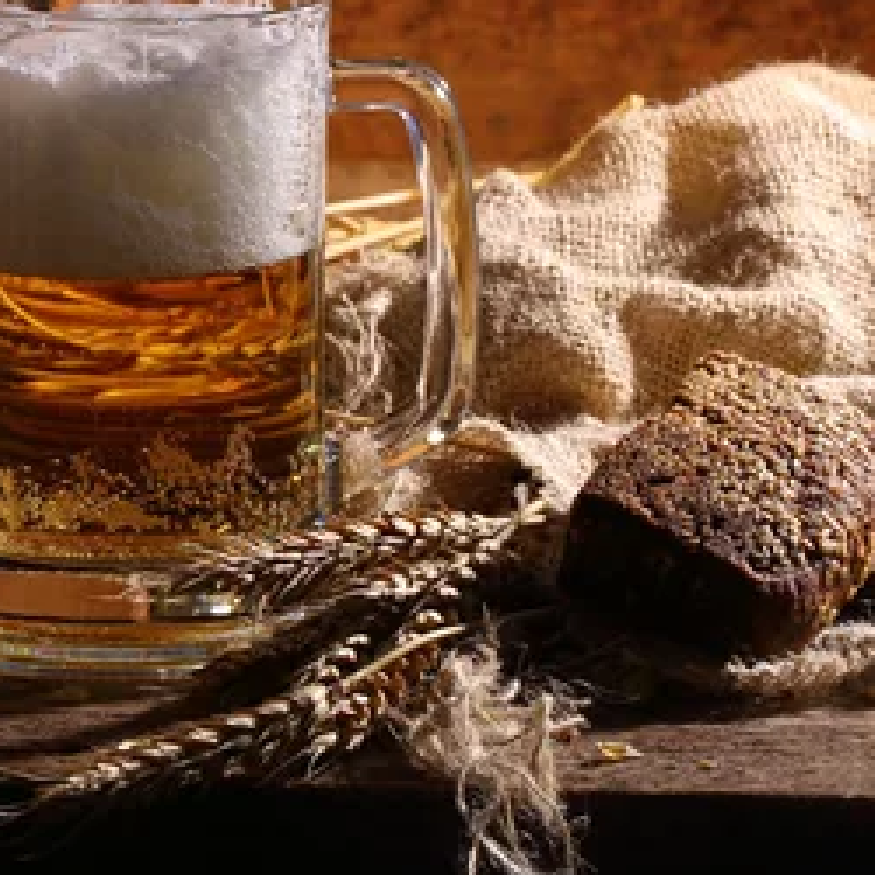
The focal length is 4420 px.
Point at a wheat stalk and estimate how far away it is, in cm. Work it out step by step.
Position in the image: (253, 729)
Edge pixels: (1, 824), (463, 631)
Apparent span = √((463 − 1)² + (824 − 631)²) = 501 px
Actual span ≈ 10.3 cm
Distance from the camera = focal length × actual span / apparent span = 4420 × 10.3 / 501 = 90.9 cm
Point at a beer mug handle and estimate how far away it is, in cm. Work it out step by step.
Position in the image: (439, 250)
Edge pixels: (414, 64), (442, 439)
Apparent span = √((442 − 414)² + (439 − 64)²) = 376 px
Actual span ≈ 8.7 cm
Distance from the camera = focal length × actual span / apparent span = 4420 × 8.7 / 376 = 102.3 cm
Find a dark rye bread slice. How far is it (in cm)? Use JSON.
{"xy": [736, 512], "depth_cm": 96.8}
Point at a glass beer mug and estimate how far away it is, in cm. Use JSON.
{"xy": [138, 302], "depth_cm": 94.5}
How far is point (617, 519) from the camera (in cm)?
97.1
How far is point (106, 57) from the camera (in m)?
0.942
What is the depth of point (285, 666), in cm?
94.3
